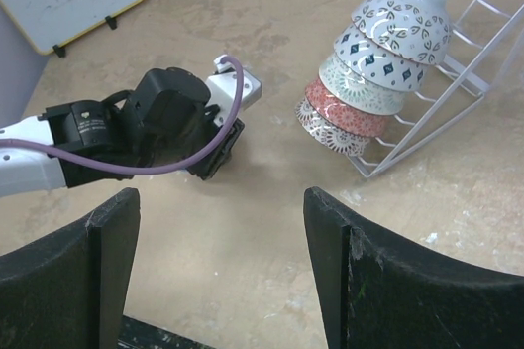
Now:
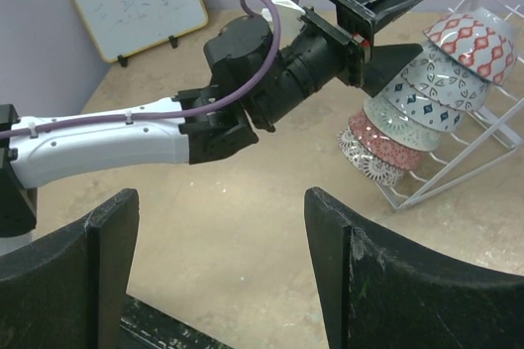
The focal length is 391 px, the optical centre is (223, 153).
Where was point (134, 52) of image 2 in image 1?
[70, 39]
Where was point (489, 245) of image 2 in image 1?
[466, 203]
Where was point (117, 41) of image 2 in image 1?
[49, 29]
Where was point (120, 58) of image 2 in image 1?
[56, 48]
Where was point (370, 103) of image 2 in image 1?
[326, 70]
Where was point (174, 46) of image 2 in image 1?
[113, 27]
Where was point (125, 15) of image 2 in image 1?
out of view
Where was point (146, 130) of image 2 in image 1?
moved
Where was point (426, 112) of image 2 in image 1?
[387, 73]
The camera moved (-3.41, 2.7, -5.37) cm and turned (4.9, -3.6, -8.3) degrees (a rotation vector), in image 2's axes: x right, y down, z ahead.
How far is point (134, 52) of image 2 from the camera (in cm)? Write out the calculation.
Same point in image 1: (70, 39)
Lens distortion: small
With the camera's turn undone = (70, 39) rotated by (-4.9, 3.6, 8.3) degrees = (115, 58)
Shift in x = 115 - 134 = -19 px
Pixels from centre = 115 - 223 = -108 px
Depth = (focal length · move right - pixels from centre · move ahead) / shift = (391 · (-3.41) - (-108) · (-5.37)) / (-19) = (-1333.31 - 579.96) / (-19) = -1913.27 / (-19) = 100.7 cm
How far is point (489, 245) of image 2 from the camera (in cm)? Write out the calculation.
Same point in image 1: (466, 203)
Lens distortion: small
With the camera's turn undone = (466, 203) rotated by (-4.9, 3.6, 8.3) degrees = (494, 279)
Shift in y = 279 - 245 = 34 px
Pixels from centre = 279 - 153 = 126 px
Depth = (focal length · move down - pixels from centre · move ahead) / shift = (391 · 2.7 - 126 · (-5.37)) / 34 = (1055.7 - (-676.62)) / 34 = 1732.32 / 34 = 51.0 cm
